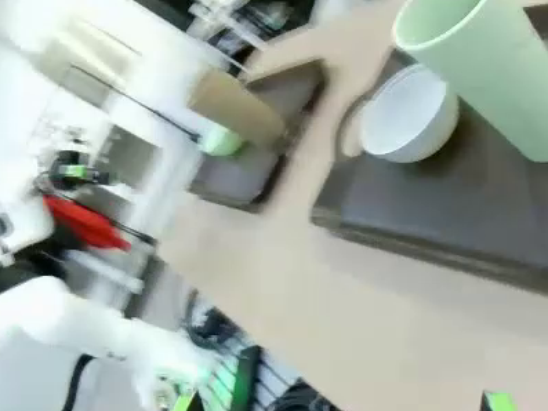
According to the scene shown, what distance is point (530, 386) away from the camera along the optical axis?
292mm

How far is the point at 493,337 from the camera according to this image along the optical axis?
1.111 feet

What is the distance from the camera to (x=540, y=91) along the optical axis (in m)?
0.317

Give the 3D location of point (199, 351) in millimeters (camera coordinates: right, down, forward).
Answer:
(-162, 304, 1022)

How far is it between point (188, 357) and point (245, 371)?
201 mm

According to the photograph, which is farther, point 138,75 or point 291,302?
point 138,75

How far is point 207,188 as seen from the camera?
1052 millimetres

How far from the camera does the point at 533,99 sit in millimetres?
319

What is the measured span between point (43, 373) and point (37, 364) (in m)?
0.094

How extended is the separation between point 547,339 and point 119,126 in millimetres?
4378

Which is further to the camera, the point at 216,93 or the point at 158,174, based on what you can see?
the point at 158,174

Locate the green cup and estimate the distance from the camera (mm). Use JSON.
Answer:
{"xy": [489, 55], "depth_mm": 294}

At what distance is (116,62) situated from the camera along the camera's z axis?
13.827 feet

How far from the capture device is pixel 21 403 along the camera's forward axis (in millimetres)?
4032

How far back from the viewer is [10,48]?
382.2 cm

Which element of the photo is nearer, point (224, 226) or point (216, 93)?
point (216, 93)

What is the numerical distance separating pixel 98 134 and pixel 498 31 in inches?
170.77

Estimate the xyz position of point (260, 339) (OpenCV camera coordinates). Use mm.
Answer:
(-19, 166, 606)
